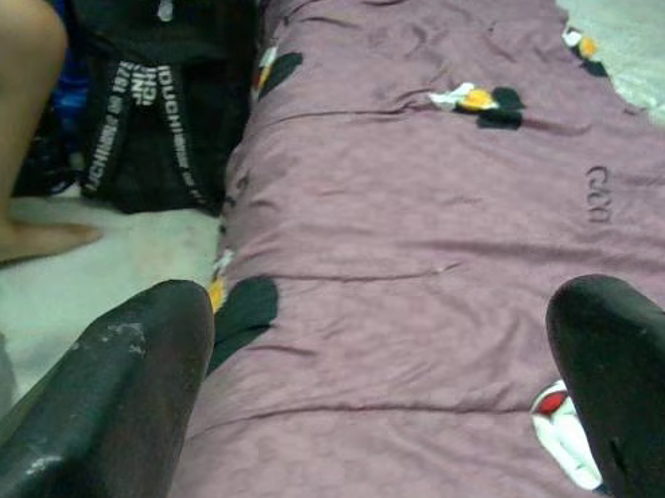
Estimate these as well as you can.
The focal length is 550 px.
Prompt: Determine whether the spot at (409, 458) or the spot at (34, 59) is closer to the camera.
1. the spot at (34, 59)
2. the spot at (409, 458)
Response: 2

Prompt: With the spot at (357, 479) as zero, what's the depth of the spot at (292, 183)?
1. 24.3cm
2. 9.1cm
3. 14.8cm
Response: 1

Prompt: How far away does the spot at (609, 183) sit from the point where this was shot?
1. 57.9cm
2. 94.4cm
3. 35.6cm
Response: 1

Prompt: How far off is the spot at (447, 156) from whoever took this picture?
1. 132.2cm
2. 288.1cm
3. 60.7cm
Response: 3

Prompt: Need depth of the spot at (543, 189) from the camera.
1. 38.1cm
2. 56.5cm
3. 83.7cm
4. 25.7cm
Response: 2

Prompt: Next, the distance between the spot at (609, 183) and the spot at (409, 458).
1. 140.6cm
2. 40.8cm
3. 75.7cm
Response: 2

